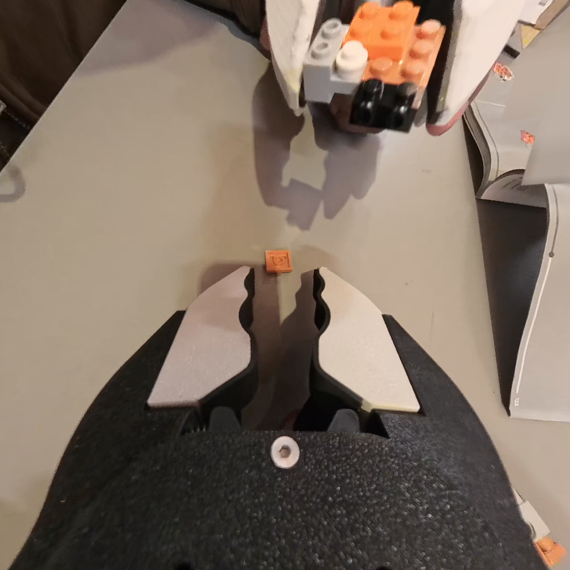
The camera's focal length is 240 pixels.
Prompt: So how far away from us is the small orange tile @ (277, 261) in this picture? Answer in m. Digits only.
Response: 0.153

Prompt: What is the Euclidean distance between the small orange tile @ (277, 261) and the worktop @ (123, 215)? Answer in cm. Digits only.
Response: 10.3

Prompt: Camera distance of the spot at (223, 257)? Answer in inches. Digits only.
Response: 6.1

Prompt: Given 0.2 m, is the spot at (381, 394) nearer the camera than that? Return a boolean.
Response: True

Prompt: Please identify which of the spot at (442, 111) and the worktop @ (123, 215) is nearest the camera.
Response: spot at (442, 111)

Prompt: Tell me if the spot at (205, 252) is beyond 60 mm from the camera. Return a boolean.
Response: True

